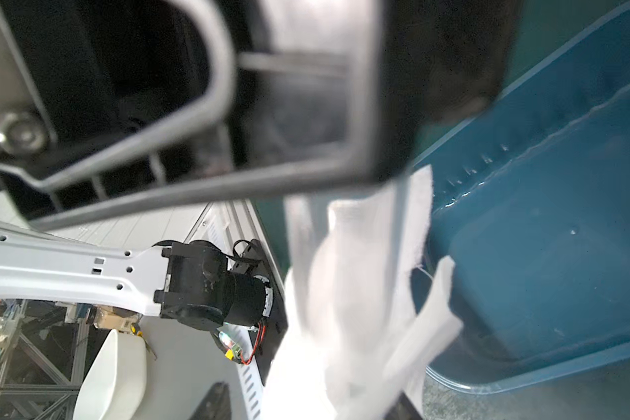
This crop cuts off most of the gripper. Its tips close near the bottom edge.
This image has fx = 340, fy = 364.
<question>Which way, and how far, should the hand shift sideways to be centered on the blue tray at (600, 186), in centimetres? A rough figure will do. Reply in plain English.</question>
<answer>Lining my fingers up with the blue tray at (600, 186) takes a sideways move of 21 cm right.</answer>
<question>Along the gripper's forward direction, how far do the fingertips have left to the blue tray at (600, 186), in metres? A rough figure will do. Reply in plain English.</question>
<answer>Counting only the direction the gripper points, the blue tray at (600, 186) is ahead of the jaw tips by 0.16 m.</answer>
